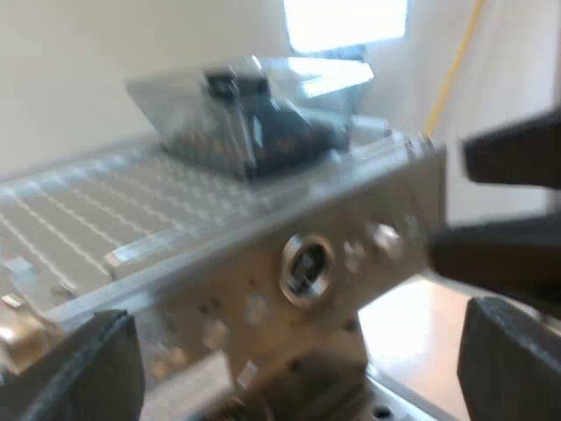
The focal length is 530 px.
range to the spot at <534, 331> (meters) ... 0.10
farther from viewpoint the spot at <413, 74> vs the spot at <521, 98> ... spot at <413, 74>
the spot at <486, 115> depth from viewpoint (meters) ... 1.17
the spot at <187, 212> z distance from camera (meters) ... 0.33
